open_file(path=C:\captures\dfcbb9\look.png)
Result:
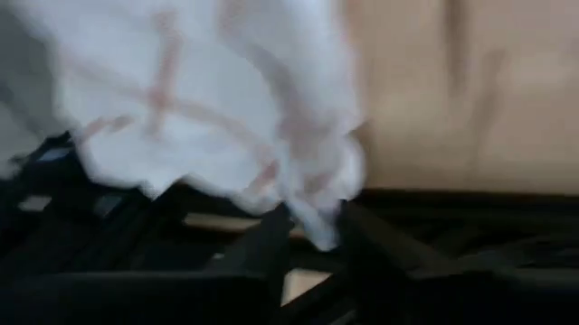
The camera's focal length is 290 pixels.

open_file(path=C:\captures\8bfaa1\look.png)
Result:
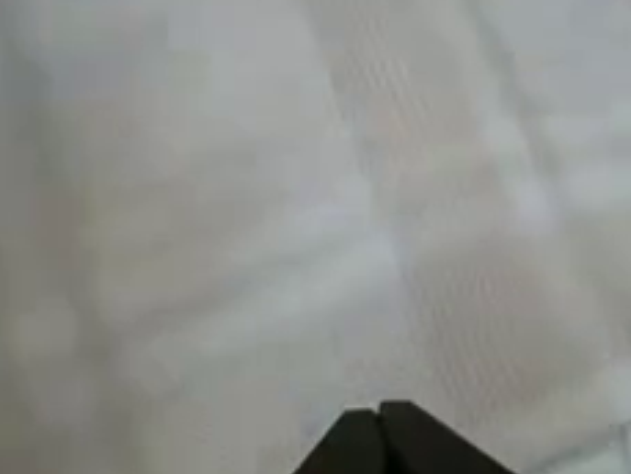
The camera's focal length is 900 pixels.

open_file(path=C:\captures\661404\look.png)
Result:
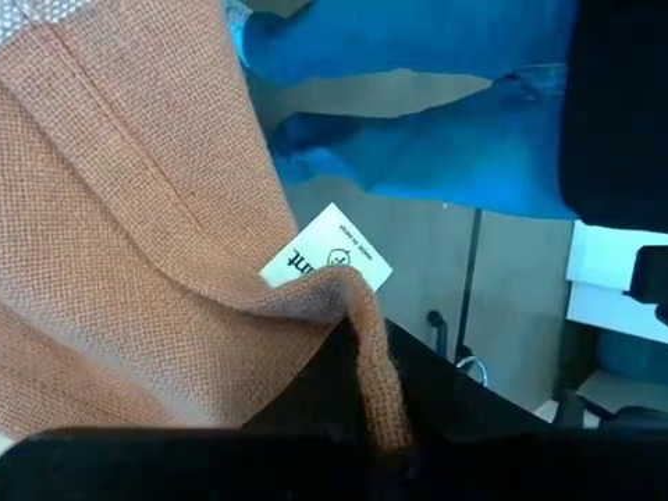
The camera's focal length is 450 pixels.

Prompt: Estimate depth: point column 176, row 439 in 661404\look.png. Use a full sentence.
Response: Seen from the camera, point column 176, row 439 in 661404\look.png lies at a depth of 3.3 cm.

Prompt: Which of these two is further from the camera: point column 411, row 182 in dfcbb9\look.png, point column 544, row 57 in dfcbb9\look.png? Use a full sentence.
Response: Between point column 411, row 182 in dfcbb9\look.png and point column 544, row 57 in dfcbb9\look.png, the greater distance from the camera belongs to point column 411, row 182 in dfcbb9\look.png.

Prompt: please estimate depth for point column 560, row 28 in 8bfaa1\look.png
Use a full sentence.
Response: The camera sees point column 560, row 28 in 8bfaa1\look.png at a depth of 20.1 cm.

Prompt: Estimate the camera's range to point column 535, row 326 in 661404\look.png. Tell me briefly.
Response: The depth of point column 535, row 326 in 661404\look.png is 275.2 cm.

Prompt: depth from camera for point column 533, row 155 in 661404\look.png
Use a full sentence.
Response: The image puts point column 533, row 155 in 661404\look.png at a depth of 57.1 cm.

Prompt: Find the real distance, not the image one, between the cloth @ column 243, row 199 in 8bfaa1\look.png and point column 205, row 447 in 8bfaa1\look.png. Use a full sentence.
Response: Measured point to point, the cloth @ column 243, row 199 in 8bfaa1\look.png and point column 205, row 447 in 8bfaa1\look.png are 4.4 cm apart.

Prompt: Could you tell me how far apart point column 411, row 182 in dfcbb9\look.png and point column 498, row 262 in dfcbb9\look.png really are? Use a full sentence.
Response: Going straight from point column 411, row 182 in dfcbb9\look.png to point column 498, row 262 in dfcbb9\look.png covers 6.4 cm.

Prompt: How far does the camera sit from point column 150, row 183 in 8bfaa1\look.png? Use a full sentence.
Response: From where the picture was taken, point column 150, row 183 in 8bfaa1\look.png is about 15.3 cm away.

